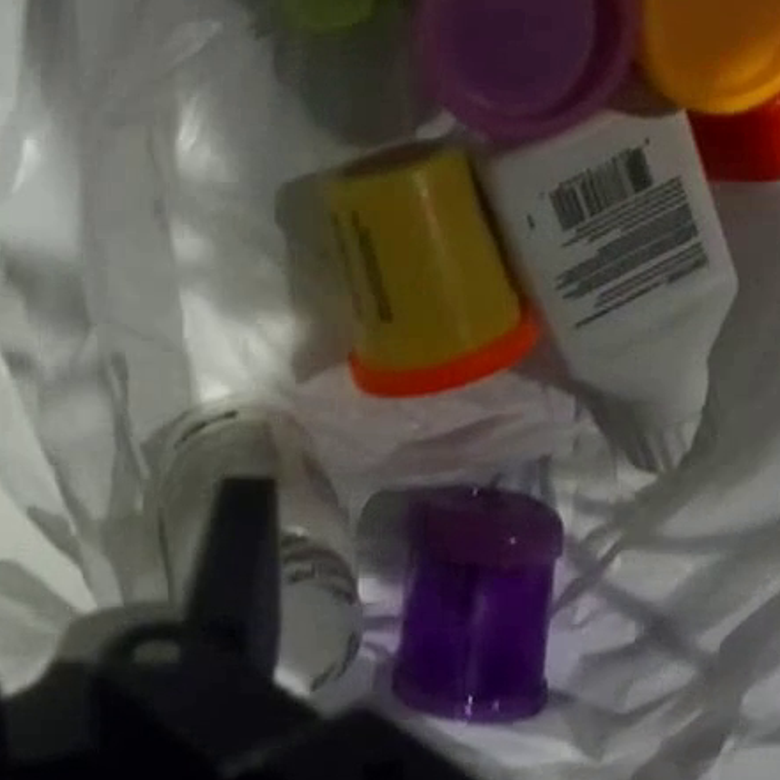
Before I go further, how long is the yellow cup @ [425, 259]? Tell me briefly.

6.1 cm or so.

the yellow cup @ [425, 259], width
Tell me briefly.

Something like 4.1 cm.

I'm curious how long the purple container is. Tell me briefly.

Roughly 6.5 cm.

Of the orange-lidded cup @ [738, 0] and the purple container, which has the smaller depth? Tell me briefly.

Looks like the orange-lidded cup.

farther from camera: the white tube or the purple-lidded cup @ [527, 23]? Tell me briefly.

the white tube

please estimate depth for the yellow cup @ [425, 259]
Tell me briefly.

About 32.2 cm from the camera.

How broad is the purple container? Tell me briefly.

The purple container: about 4.1 cm.

